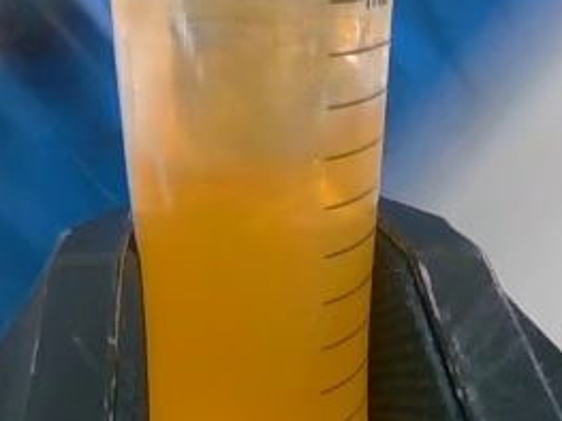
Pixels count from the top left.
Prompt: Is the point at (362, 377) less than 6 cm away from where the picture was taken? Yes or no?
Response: No

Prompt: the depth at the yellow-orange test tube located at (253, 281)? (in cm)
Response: 8.0

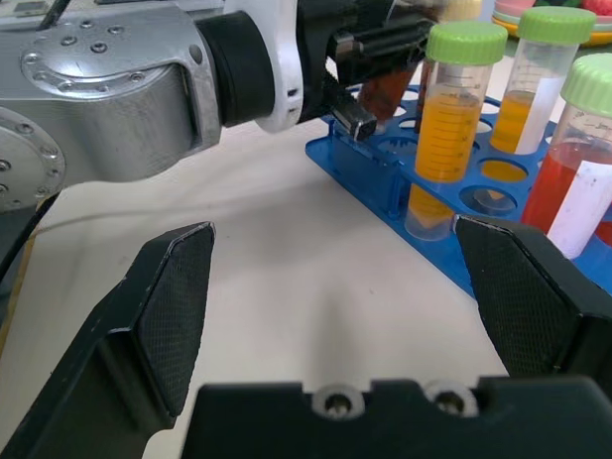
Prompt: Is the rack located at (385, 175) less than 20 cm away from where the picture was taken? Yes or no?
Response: No

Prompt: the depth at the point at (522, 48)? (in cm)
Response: 20.2

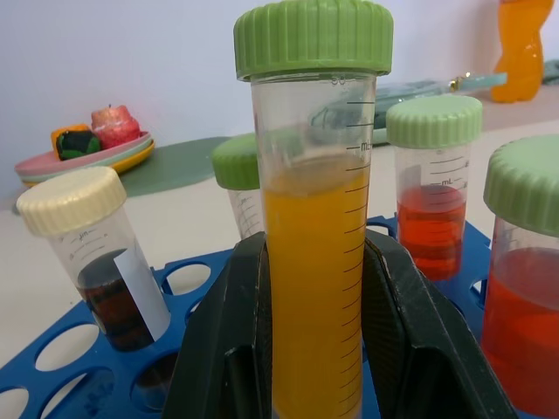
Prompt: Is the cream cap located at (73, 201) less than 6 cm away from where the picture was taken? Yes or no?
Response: No

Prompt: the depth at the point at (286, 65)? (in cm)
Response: 6.5

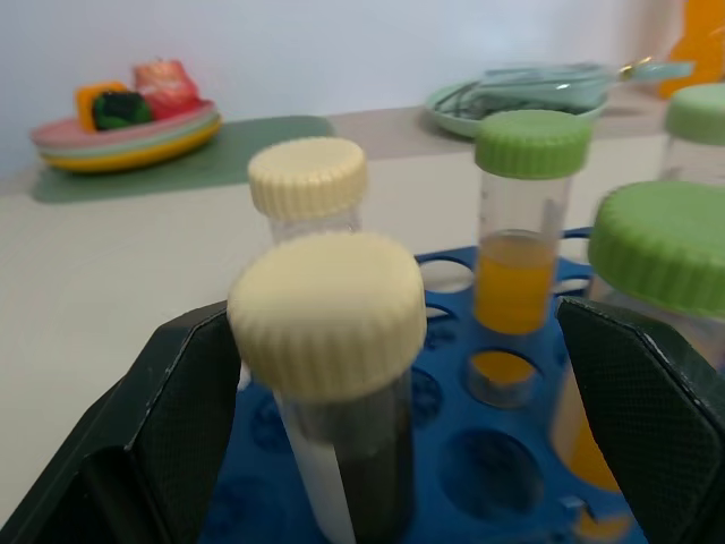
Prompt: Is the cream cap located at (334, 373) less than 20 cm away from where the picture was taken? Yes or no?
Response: Yes

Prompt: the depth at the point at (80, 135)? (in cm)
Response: 48.0

